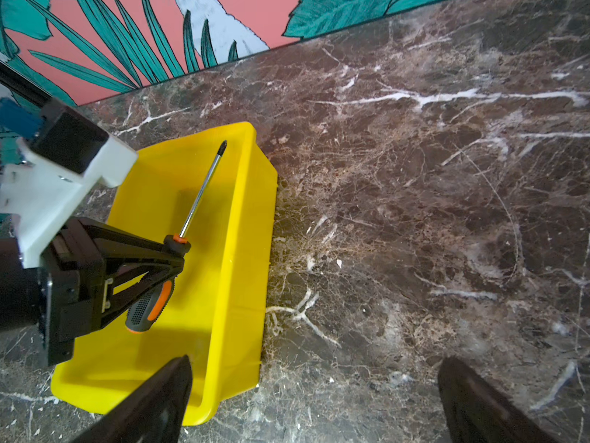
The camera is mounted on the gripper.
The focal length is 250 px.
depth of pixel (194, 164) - 30.1 cm
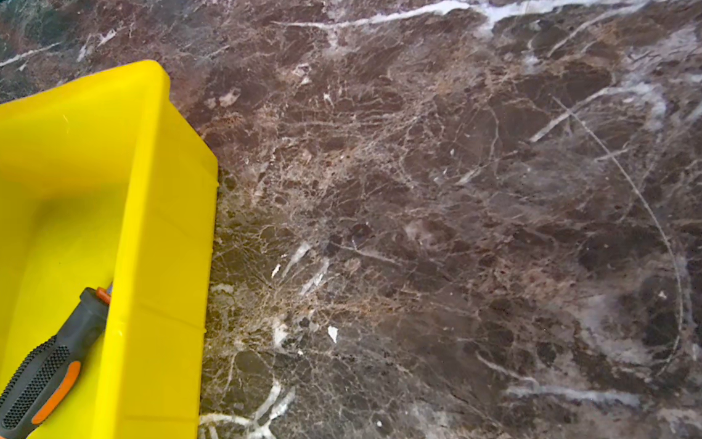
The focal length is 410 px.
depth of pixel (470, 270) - 20.8 cm
